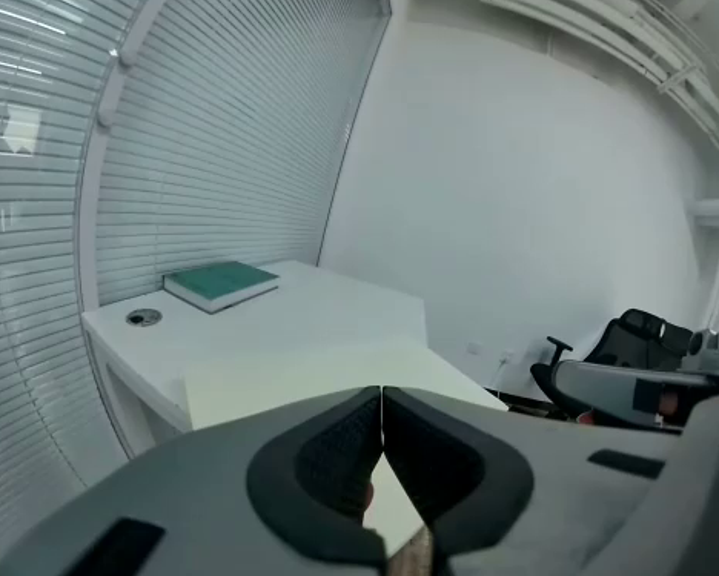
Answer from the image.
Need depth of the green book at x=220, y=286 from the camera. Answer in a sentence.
It's roughly 48.1 cm from the lens.

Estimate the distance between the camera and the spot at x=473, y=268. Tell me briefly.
Around 128.0 cm.

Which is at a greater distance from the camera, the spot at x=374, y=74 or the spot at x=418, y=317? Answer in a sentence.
The spot at x=374, y=74 is further.

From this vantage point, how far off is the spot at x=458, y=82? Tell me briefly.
100.8 cm from the camera.

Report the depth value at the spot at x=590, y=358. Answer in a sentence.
It's about 113.6 cm away.

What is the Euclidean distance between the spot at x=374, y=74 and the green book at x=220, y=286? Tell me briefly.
roughly 143.8 cm

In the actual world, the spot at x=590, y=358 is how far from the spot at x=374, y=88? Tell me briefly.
Roughly 226.6 cm in a straight line.

